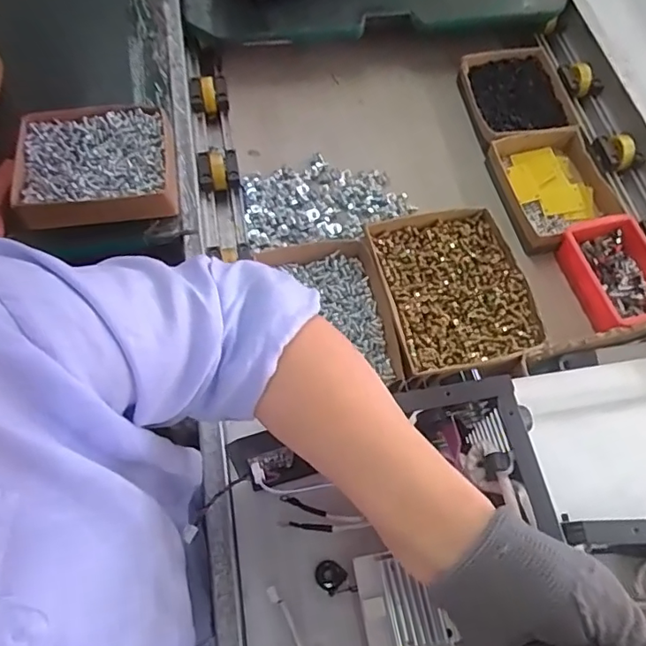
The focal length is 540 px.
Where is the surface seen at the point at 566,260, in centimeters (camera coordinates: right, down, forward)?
(31.1, -8.0, 68.7)

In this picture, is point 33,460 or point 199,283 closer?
point 33,460

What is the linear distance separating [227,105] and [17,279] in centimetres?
59.4

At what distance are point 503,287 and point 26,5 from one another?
812mm

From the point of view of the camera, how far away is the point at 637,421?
54.7 cm

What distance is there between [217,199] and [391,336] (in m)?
0.290

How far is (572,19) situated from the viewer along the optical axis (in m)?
0.863

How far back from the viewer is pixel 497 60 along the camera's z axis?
2.752 feet

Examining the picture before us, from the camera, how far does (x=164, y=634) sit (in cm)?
31.8

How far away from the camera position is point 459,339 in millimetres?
624

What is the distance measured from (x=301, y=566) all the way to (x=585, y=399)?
334 mm

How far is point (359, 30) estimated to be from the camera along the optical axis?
788 millimetres

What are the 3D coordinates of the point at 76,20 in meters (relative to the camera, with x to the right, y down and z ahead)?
(-0.380, -0.465, 0.833)

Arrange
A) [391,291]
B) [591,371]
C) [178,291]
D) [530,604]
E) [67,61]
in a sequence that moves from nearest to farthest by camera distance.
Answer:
[530,604]
[178,291]
[591,371]
[391,291]
[67,61]

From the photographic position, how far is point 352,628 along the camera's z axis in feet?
1.446

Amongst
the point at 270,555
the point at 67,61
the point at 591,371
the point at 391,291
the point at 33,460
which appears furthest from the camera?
the point at 67,61

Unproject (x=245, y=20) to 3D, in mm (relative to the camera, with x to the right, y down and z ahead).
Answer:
(-113, -439, 788)

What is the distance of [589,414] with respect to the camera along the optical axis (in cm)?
54.9

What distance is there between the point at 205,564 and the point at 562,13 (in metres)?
0.938

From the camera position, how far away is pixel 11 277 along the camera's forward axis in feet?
0.800

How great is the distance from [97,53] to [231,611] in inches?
32.02

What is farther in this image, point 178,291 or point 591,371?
point 591,371

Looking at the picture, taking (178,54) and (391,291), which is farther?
(178,54)
